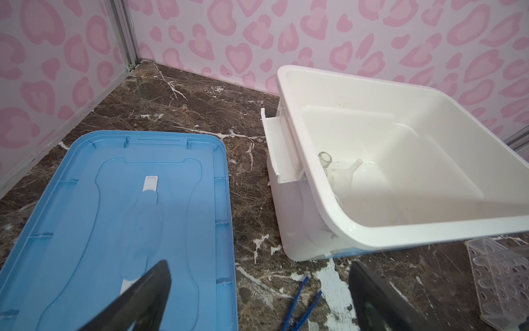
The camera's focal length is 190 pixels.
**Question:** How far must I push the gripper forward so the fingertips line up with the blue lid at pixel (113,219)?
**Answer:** Around 141 mm

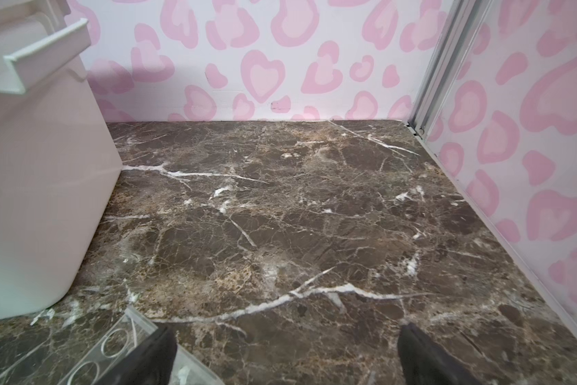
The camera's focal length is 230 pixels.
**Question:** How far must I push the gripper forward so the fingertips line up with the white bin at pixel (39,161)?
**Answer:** Around 101 mm

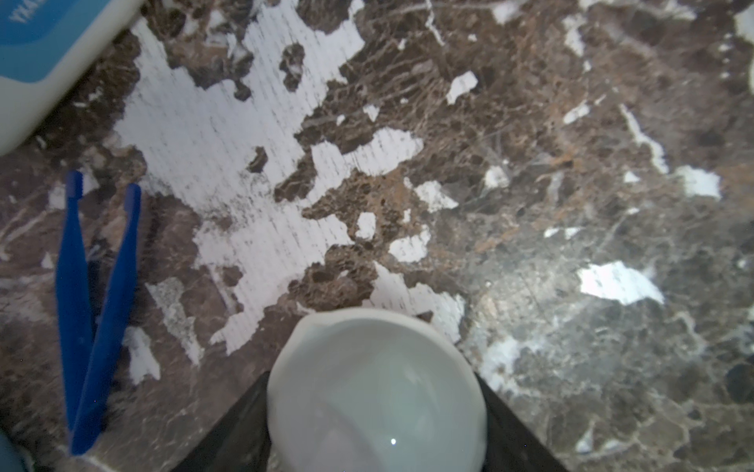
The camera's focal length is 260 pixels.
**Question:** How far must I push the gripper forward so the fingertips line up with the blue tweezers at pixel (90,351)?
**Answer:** Around 17 mm

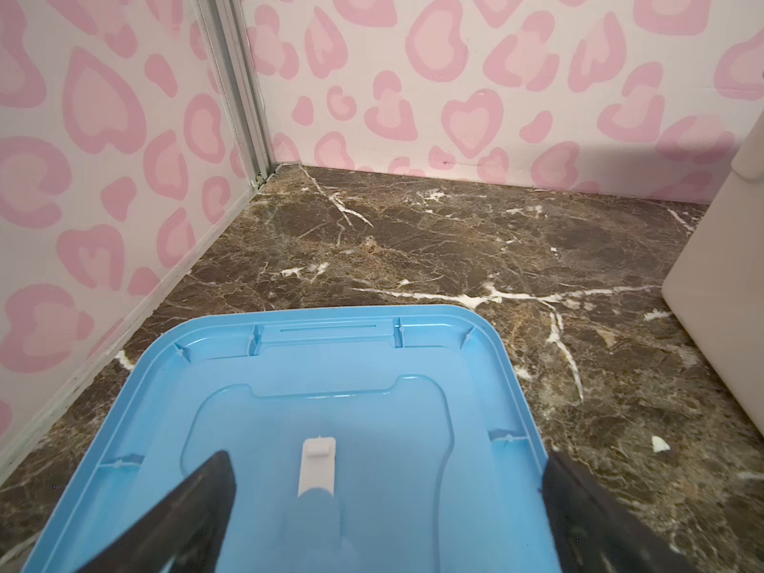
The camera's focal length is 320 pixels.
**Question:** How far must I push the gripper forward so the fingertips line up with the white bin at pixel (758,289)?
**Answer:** Around 101 mm

